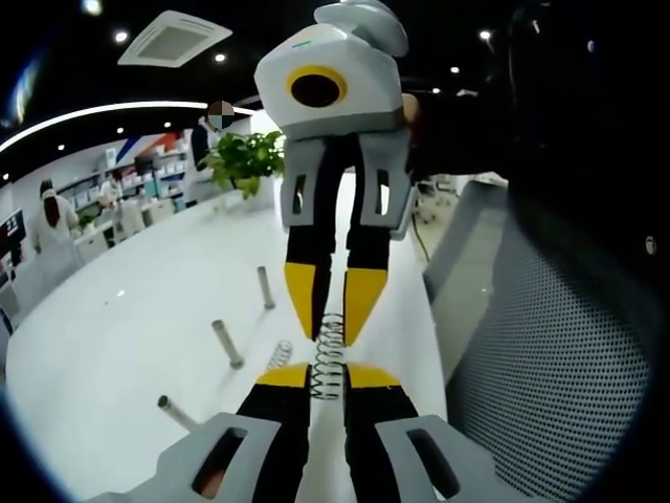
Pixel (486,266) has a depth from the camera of 21.9 centimeters.
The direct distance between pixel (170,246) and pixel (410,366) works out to 69.0 centimeters.
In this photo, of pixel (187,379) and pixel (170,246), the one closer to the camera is pixel (187,379).
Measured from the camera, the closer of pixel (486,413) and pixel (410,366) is pixel (486,413).
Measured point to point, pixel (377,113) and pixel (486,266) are 21.8 centimeters apart.
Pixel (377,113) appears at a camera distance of 9.7 centimeters.
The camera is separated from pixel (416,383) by 16.8 centimeters.
